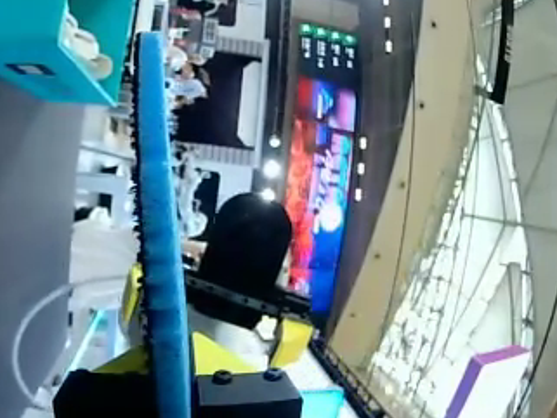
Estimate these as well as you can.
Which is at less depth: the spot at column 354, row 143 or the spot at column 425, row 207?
Going with the spot at column 425, row 207.
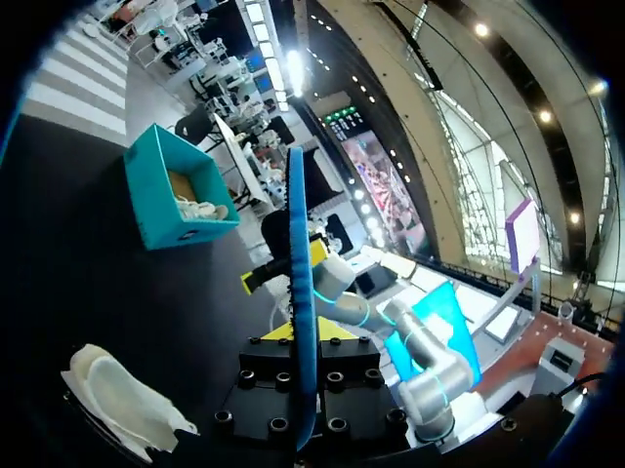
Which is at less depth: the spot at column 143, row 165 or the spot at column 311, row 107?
Going with the spot at column 143, row 165.
